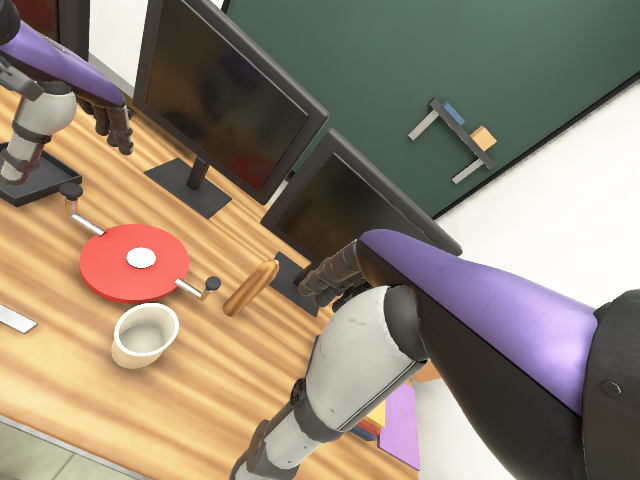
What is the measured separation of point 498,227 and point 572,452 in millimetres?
1628

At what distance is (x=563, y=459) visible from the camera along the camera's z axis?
63 mm

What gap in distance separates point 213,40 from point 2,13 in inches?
14.95

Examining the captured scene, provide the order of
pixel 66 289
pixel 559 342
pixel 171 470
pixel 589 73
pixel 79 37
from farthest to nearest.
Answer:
pixel 589 73 → pixel 79 37 → pixel 66 289 → pixel 171 470 → pixel 559 342

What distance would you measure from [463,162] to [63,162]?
1.976 metres

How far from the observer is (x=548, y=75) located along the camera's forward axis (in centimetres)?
129.4

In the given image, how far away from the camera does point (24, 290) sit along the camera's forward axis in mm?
456

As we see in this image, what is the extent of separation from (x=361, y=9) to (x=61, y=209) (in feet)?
5.431

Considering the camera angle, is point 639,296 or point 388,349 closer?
point 639,296

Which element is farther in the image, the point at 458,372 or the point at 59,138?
the point at 59,138

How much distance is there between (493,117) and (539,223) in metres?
0.725

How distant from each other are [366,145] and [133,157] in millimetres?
1399

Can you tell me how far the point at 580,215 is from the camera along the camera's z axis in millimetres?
1043

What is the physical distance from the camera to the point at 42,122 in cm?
34.8

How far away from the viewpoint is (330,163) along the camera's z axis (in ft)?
1.870

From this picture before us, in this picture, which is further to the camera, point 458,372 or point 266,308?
point 266,308

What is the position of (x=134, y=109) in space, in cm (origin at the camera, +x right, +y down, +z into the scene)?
(-66.8, -47.0, 85.4)

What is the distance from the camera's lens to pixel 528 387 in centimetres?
6.8

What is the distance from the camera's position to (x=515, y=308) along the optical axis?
3.18 inches

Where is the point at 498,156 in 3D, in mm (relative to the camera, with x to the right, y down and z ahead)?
(1178, -551, 1565)

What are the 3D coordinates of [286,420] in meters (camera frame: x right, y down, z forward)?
(-0.022, 0.116, 0.153)

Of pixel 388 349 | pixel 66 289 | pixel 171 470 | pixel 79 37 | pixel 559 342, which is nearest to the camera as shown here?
pixel 559 342

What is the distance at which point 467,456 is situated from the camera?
83.5cm
